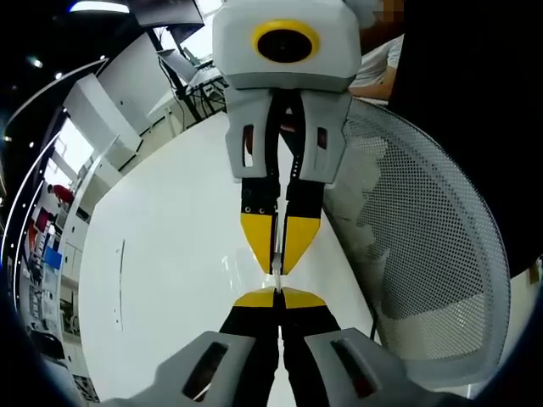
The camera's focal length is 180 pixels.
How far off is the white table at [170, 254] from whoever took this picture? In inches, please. ~13.3 in
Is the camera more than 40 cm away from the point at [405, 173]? no
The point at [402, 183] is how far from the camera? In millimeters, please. ~188 mm
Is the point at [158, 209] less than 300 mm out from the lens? no
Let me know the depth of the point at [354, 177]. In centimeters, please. ~26.6 cm
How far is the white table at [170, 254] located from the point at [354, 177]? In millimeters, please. ~397 mm
